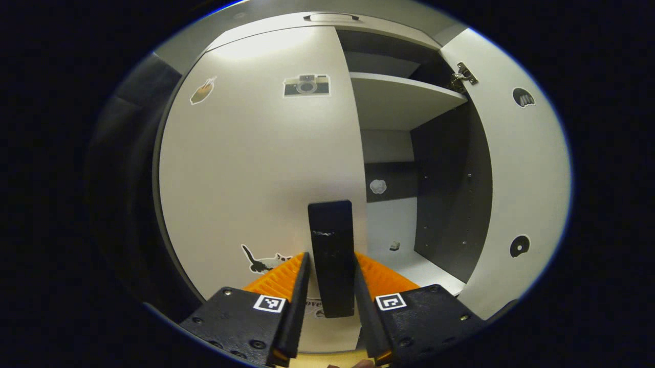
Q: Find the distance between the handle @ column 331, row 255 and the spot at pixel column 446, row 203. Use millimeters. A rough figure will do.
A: 332
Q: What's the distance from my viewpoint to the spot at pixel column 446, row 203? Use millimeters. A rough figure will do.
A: 299
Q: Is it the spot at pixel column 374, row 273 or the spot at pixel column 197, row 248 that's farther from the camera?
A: spot at pixel column 197, row 248
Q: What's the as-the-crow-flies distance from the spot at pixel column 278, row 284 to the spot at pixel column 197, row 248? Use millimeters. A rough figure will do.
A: 123
